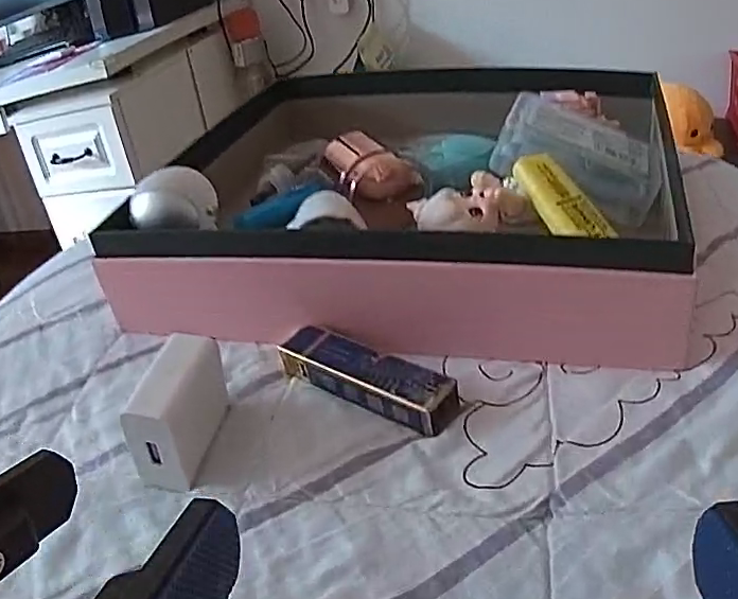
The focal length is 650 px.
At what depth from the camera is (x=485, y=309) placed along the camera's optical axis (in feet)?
0.842

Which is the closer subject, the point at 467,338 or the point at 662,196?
the point at 467,338

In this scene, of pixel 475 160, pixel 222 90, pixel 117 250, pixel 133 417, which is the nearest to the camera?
pixel 133 417

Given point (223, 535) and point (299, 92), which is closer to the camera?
point (223, 535)

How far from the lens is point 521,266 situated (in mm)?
242

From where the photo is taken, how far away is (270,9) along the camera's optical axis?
1.442 m

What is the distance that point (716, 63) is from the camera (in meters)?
1.209

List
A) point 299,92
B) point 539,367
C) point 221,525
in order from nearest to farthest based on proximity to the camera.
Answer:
point 221,525 → point 539,367 → point 299,92

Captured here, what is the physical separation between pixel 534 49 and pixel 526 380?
126.1 cm

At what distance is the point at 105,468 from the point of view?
0.251 m

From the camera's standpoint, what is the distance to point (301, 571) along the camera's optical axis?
19.9cm

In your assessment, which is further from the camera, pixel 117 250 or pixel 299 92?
pixel 299 92

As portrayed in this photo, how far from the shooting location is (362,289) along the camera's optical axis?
0.271m

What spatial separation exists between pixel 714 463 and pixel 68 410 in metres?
0.277

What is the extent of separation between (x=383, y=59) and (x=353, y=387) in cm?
121.2

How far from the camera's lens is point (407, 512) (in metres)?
0.213

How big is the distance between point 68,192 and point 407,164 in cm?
111.0

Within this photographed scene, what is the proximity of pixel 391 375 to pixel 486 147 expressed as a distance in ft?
0.572

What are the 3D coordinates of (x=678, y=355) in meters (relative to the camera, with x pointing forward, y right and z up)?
(0.239, 0.123, -0.022)

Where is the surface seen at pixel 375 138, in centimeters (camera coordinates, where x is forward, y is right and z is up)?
(47.6, 0.3, 11.9)

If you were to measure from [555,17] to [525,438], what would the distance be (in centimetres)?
128.4

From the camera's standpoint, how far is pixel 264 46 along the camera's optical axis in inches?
56.25

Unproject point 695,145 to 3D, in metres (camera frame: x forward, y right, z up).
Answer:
(1.061, 0.583, 0.289)
